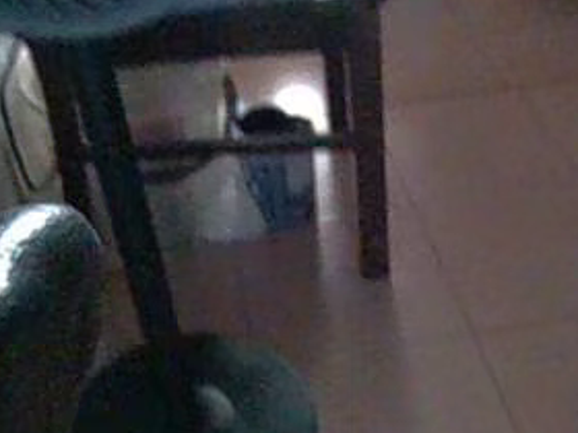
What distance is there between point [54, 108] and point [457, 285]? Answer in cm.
53.9 cm.
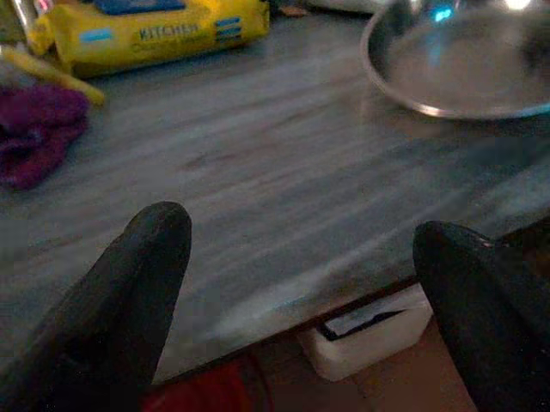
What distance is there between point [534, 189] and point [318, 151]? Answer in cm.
11.0 cm.
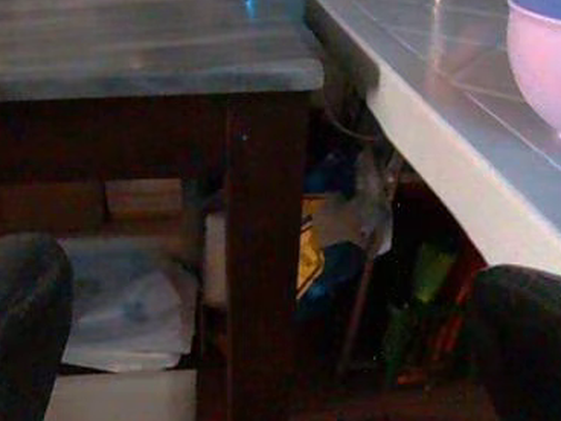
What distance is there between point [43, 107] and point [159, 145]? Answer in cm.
8.2 cm.
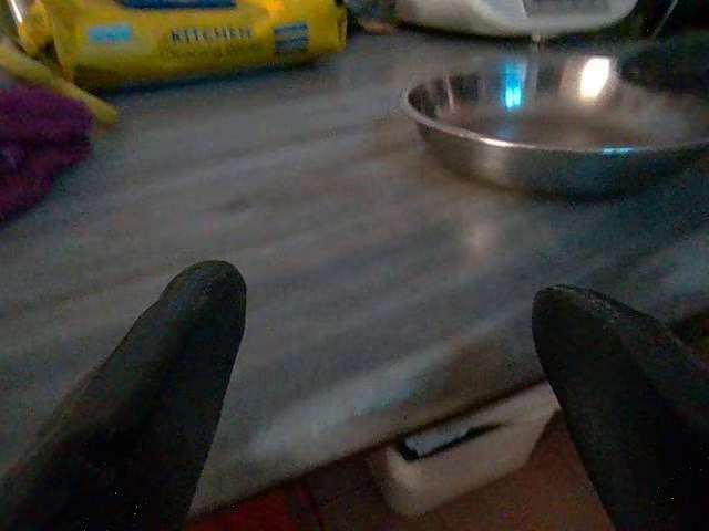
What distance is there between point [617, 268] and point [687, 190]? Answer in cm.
7.6 cm.
